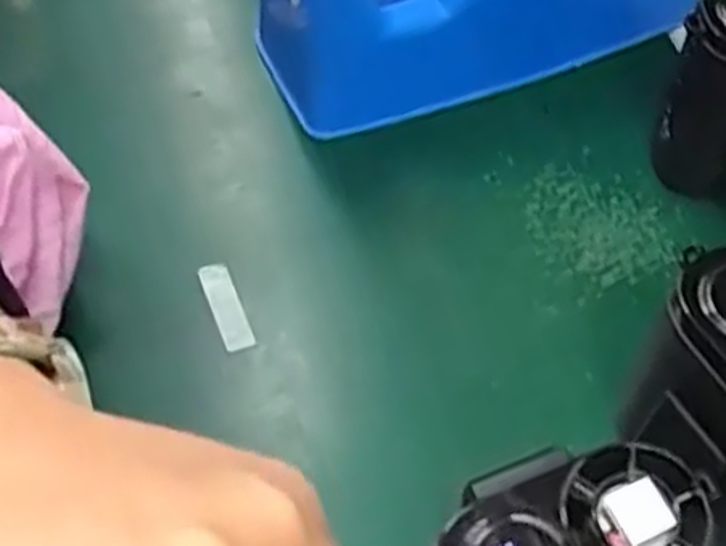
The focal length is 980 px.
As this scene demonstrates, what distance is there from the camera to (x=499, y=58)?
0.403 metres

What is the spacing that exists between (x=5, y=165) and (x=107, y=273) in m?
0.091

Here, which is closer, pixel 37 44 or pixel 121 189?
pixel 121 189

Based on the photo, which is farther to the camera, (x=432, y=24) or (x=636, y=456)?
(x=432, y=24)

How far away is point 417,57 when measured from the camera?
38.5 centimetres

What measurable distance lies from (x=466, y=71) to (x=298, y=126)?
73mm

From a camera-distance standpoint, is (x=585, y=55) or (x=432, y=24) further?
(x=585, y=55)

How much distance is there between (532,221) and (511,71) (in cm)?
7.5

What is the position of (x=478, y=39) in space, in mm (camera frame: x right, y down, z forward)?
(47, -95, 390)

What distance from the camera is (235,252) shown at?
1.236 ft

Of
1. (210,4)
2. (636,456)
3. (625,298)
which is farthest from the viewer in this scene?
(210,4)

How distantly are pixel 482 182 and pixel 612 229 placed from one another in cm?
5.5

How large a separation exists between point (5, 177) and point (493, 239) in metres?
0.175

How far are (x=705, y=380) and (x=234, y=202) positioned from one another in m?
0.196

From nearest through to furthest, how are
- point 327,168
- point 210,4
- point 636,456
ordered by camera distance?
point 636,456, point 327,168, point 210,4

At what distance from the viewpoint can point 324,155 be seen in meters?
0.401

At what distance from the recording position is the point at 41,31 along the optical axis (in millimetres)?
429

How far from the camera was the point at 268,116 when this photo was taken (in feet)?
1.340

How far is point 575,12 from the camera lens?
1.323ft

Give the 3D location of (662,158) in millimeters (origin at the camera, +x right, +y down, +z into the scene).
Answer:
(119, -45, 380)

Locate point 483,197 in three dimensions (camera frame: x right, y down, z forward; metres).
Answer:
(0.048, -0.030, 0.384)

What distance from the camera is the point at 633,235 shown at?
37.2cm

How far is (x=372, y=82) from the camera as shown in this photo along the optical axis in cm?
38.8
